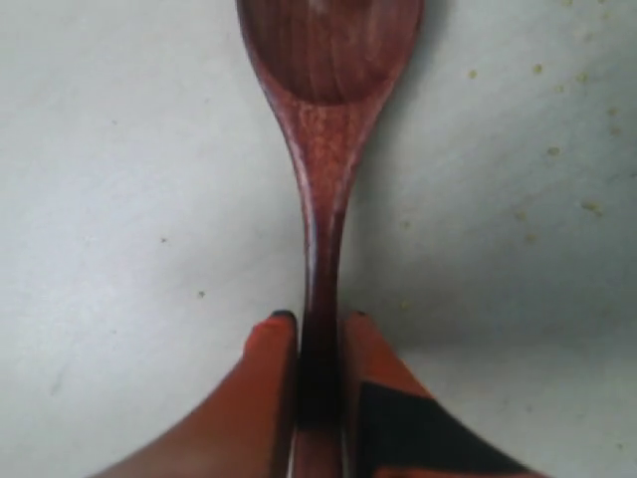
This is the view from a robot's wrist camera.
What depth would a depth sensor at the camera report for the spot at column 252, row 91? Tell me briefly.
Roughly 12.2 centimetres from the viewpoint.
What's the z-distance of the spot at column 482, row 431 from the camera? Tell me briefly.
Estimated at 13.6 centimetres.
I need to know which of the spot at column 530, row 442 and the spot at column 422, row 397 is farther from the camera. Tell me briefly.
Probably the spot at column 530, row 442.
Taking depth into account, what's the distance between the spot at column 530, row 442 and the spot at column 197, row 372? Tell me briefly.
About 9.4 centimetres apart.
